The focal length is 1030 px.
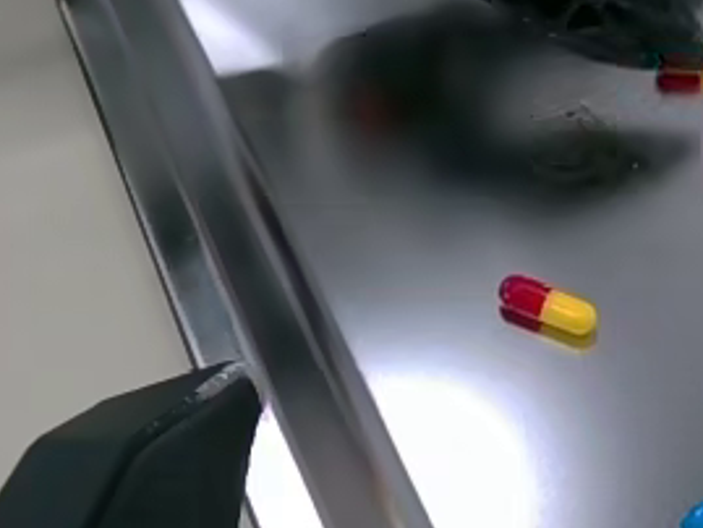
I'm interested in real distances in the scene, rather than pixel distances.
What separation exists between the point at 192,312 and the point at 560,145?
0.329 feet

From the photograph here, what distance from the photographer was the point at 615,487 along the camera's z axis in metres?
0.189

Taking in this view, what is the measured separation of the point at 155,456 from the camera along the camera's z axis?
7.8cm

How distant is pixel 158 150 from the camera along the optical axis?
22.5cm

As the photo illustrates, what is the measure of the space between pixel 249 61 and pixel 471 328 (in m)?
0.101

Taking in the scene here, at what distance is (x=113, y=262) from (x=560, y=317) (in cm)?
10.1

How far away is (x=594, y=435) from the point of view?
0.196 meters

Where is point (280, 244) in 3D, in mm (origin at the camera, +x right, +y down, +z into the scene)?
(-15, -4, 235)

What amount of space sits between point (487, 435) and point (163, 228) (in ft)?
0.248

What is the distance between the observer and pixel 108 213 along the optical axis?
250mm

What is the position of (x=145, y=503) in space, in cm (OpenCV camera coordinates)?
(-1.4, 1.7, 7.5)

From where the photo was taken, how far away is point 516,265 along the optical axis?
0.225 m

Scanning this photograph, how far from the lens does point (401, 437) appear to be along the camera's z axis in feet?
0.660

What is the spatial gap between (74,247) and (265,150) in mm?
48

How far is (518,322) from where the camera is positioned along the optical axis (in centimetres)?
21.5

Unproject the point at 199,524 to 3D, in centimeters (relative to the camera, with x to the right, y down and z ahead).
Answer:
(-1.2, 2.1, 8.6)

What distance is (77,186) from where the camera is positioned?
25.6 cm
